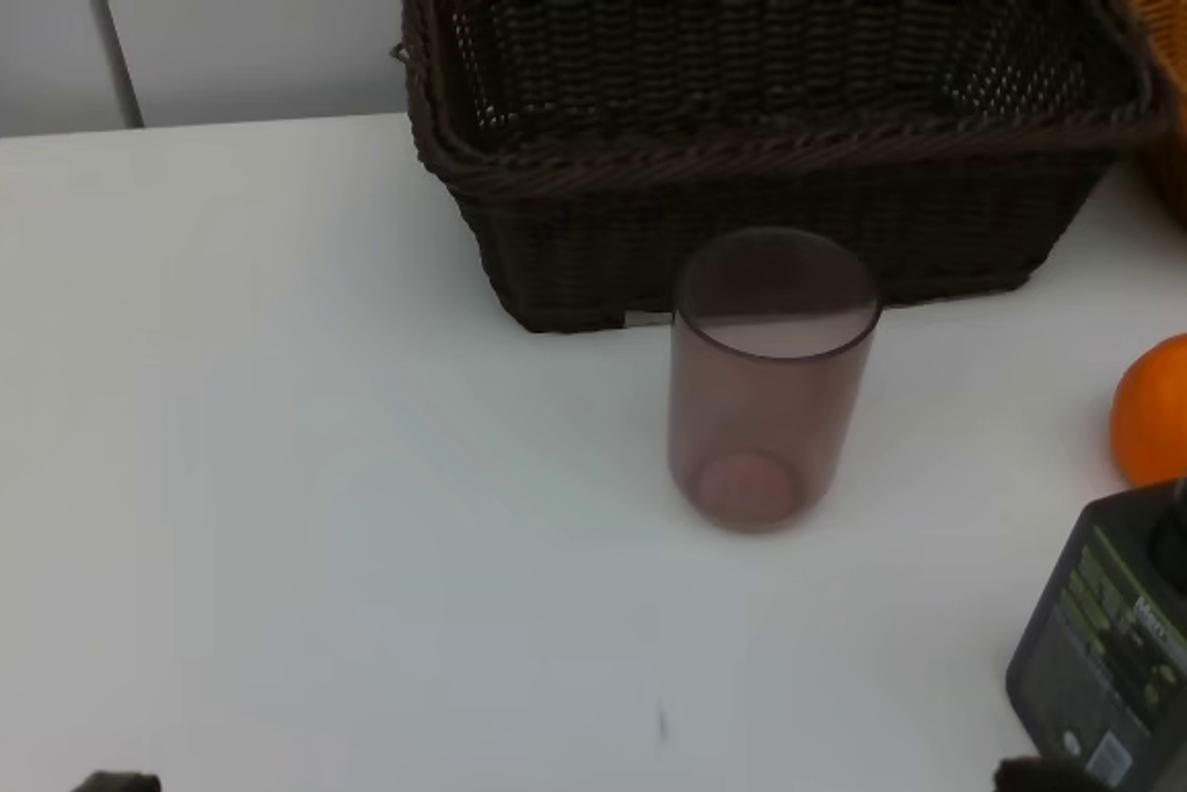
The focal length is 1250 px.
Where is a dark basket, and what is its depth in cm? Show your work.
Pixel: (550, 227)
Edge pixels: (424, 166), (1111, 166)
Size in the image = 1111 - 424 = 687 px
Physical size: about 26.9 cm
Distance = focal length * physical size / size in the image = 1250 * 26.9 / 687 = 48.9 cm
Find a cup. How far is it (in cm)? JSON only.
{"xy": [770, 381], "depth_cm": 40.8}
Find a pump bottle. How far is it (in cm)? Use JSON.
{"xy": [1116, 669], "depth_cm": 36.2}
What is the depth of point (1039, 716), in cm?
41.0
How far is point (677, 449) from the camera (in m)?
0.477
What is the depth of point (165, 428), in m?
0.528
